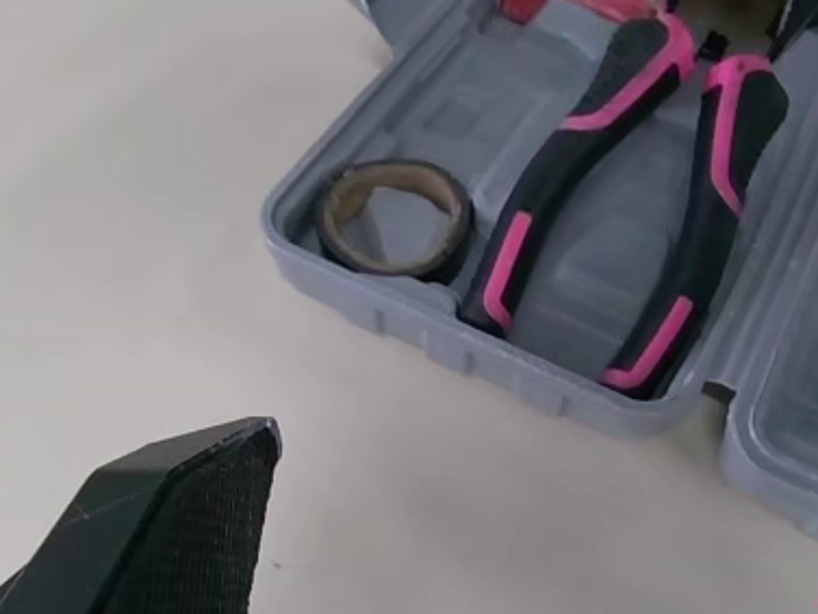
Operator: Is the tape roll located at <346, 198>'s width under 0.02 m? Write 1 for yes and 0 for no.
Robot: 0
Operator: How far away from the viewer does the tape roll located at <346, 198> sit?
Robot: Approx. 0.233 m
